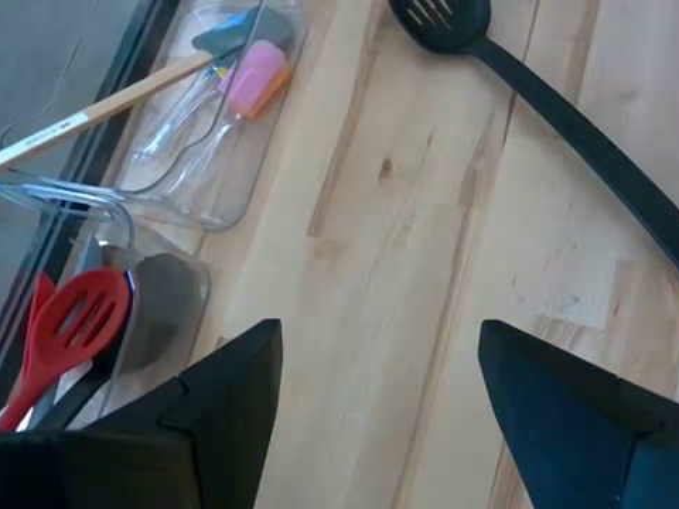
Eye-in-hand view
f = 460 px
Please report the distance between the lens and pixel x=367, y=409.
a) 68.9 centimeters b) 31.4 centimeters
b
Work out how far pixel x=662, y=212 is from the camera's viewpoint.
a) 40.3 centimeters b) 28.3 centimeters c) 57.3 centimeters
b
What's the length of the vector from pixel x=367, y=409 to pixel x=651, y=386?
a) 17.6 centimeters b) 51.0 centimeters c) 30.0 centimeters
a
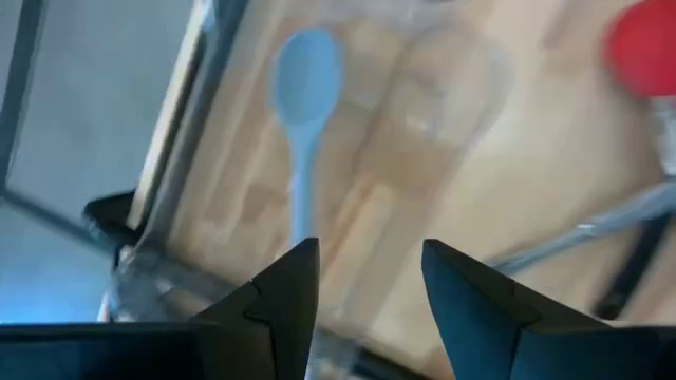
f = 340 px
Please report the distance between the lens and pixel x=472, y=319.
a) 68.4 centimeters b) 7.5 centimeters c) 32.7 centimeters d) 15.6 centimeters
b
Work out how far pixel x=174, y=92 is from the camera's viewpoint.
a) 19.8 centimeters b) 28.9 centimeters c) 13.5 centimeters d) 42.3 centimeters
b
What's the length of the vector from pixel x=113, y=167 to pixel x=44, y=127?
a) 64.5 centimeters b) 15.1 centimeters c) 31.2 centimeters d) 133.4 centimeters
c
